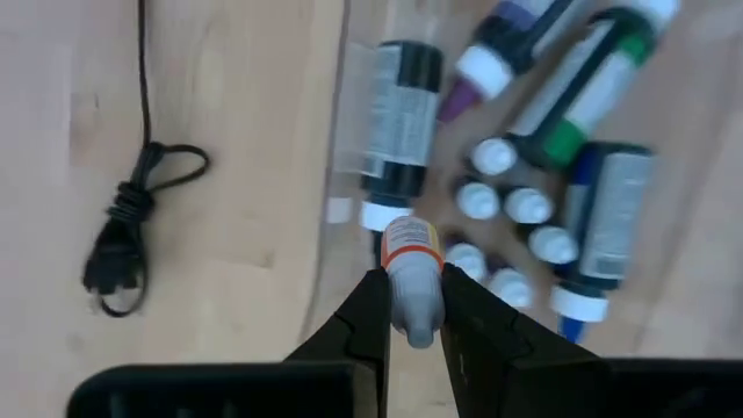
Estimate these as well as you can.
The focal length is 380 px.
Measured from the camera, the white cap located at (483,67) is 0.18m away.
